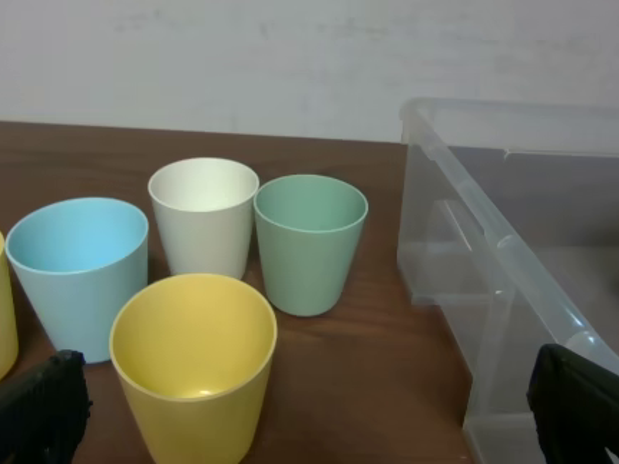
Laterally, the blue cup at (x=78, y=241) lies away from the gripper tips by 14 cm to the left.
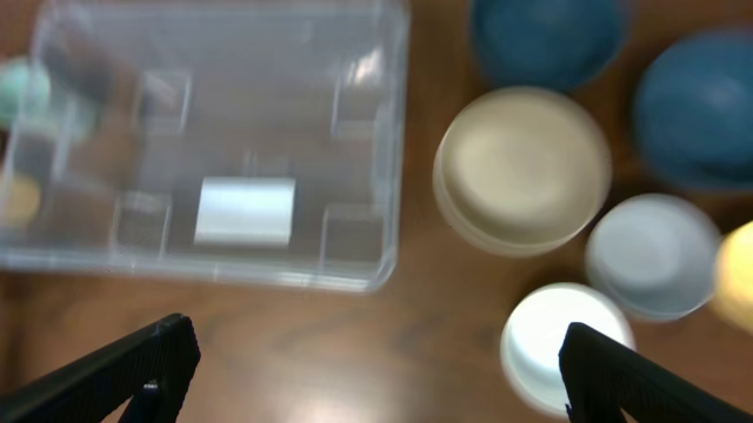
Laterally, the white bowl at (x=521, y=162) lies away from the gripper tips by 17 cm to the right.
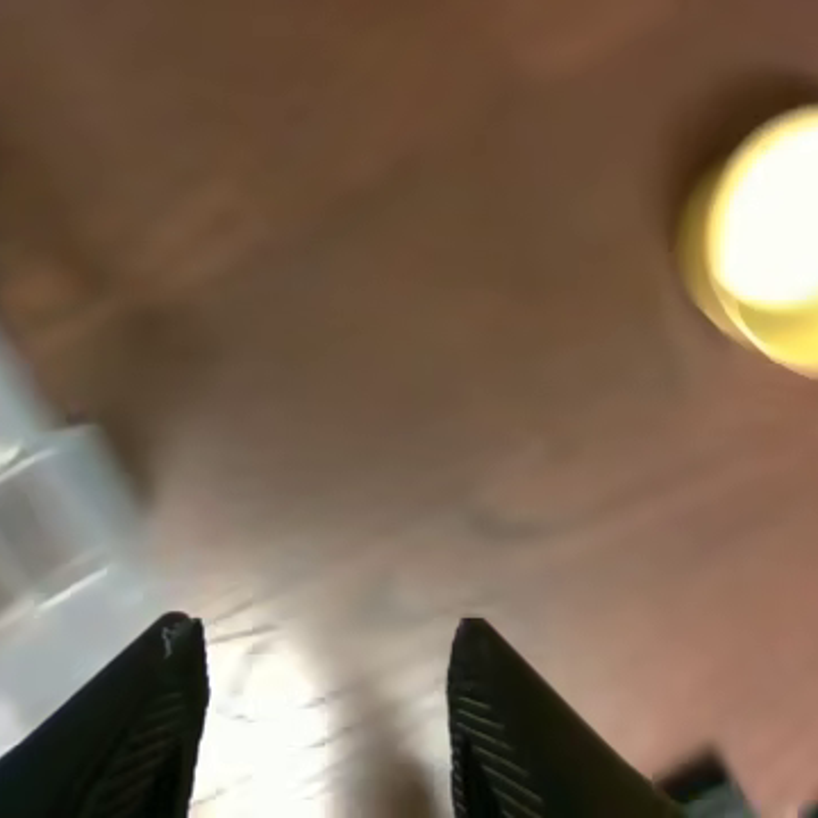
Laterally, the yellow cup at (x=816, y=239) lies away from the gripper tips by 26 cm to the right.
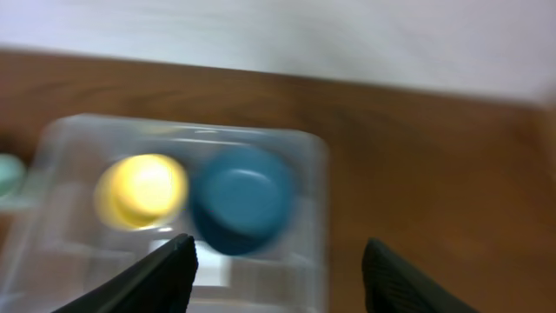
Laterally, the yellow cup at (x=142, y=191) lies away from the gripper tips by 22 cm to the left.
